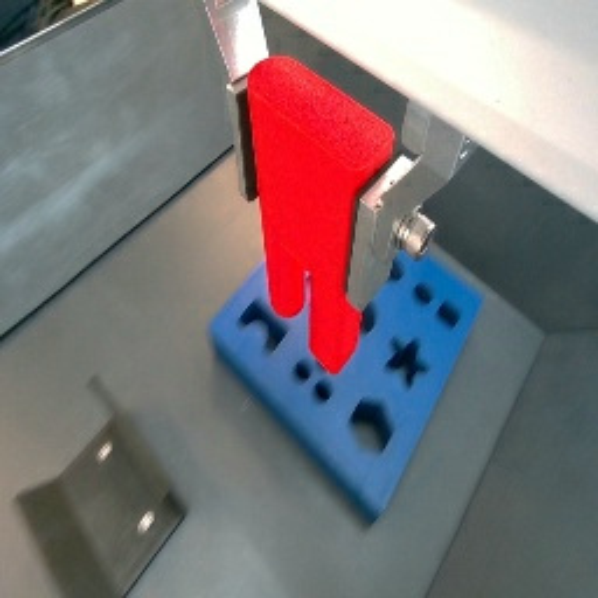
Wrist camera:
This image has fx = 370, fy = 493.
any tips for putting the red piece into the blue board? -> keep it upright and line its prongs up with a hole of matching shape before gently pushing down.
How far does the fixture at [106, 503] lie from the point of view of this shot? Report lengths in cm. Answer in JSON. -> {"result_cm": 36.6}
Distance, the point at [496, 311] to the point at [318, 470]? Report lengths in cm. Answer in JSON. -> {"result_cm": 28.2}
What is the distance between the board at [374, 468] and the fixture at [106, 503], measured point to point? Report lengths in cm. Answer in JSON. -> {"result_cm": 27.0}
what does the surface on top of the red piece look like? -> it has a fine, grainy, speckled texture.
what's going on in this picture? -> a metal gripper is holding a red two-pronged piece above a blue board with shaped holes, inside a grey bin-like space with a metal bracket lying nearby.
